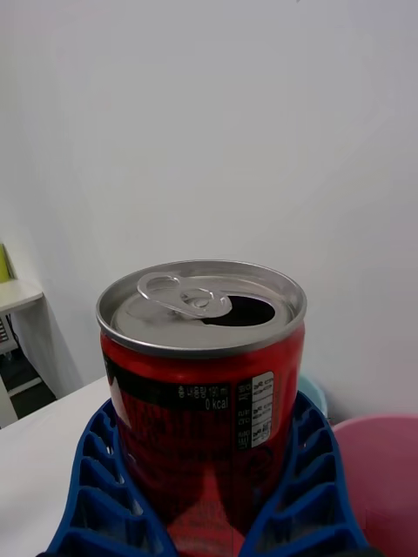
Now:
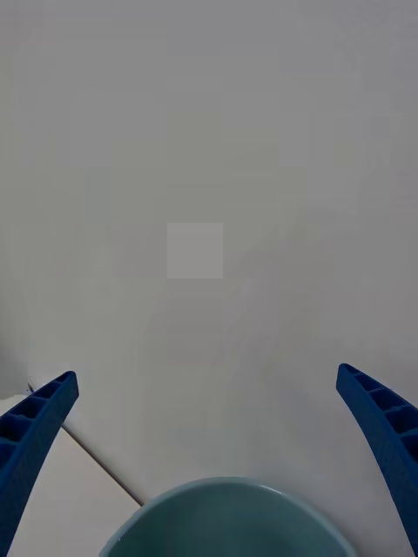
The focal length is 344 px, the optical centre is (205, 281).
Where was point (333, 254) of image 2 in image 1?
[284, 225]
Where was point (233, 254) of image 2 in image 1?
[242, 235]
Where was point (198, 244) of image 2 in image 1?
[225, 233]
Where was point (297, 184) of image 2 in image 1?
[264, 195]
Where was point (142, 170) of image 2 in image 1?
[193, 197]
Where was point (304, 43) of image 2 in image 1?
[257, 133]
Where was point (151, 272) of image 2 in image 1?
[202, 255]
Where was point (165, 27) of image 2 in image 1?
[198, 127]
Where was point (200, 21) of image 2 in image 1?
[214, 124]
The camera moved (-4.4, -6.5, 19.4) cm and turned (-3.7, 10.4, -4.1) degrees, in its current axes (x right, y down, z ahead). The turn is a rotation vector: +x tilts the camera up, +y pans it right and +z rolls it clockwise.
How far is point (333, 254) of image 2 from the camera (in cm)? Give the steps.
In image 1: (284, 225)
Lens distortion: small
Without the rotation = (284, 225) rotated by (3.7, -10.4, 4.1) degrees = (225, 207)
Parallax in x = 225 - 333 = -108 px
Pixels from centre = 225 - 205 = 20 px
Depth = (focal length * move right - pixels from centre * move ahead) / parallax = (344 * (-4.4) - 20 * 19.4) / (-108) = (-1513.6 - 388) / (-108) = -1901.6 / (-108) = 17.6 cm
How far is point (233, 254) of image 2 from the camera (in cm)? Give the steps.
In image 1: (242, 235)
Lens distortion: small
Without the rotation = (242, 235) rotated by (3.7, -10.4, 4.1) degrees = (183, 213)
Parallax in x = 183 - 233 = -50 px
Pixels from centre = 183 - 205 = -22 px
Depth = (focal length * move right - pixels from centre * move ahead) / parallax = (344 * (-4.4) - (-22) * 19.4) / (-50) = (-1513.6 - (-426.8)) / (-50) = -1086.8 / (-50) = 21.7 cm
